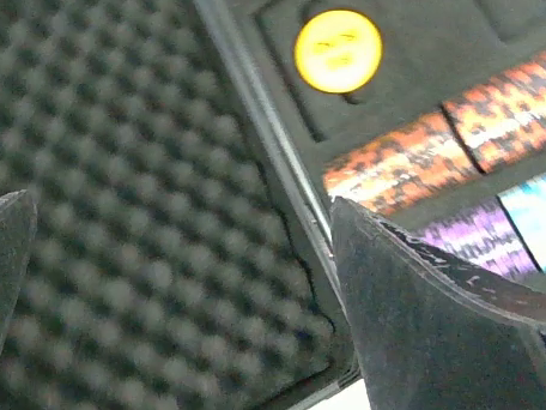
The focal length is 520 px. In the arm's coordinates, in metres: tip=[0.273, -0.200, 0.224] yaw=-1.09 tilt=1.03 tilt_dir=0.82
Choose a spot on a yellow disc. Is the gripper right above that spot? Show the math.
Yellow disc: pixel (339, 44)
Going straight down, the gripper lands at: (328, 190)
Offset right in the image ≈ 0.003 m
Offset up in the image ≈ 0.085 m
Image right, in the arm's axes = (cos(yaw), sin(yaw)) = (cos(-1.09), sin(-1.09)) = (0.462, -0.887)
Image up, in the arm's axes = (-sin(yaw), cos(yaw)) = (0.887, 0.462)
Move = offset right × image right + offset up × image up = 0.003 × (0.462, -0.887) + 0.085 × (0.887, 0.462) = (0.077, 0.037) m
New position = tip + move = (0.273, -0.200) + (0.077, 0.037) = (0.350, -0.163) m
Distance to move = √(0.077² + 0.037²) = 0.085 m
Lined up (within 0.02 m)? 0.085 ≥ 0.02, so no
